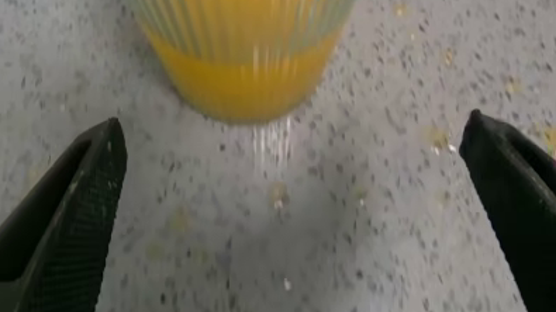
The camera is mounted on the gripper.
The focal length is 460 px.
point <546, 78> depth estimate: 21 centimeters
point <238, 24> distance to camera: 11 centimeters
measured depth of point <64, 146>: 19 centimeters
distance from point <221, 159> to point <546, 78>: 15 centimeters
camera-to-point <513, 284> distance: 18 centimeters
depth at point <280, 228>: 18 centimeters
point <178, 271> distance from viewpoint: 18 centimeters
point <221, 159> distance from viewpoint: 19 centimeters
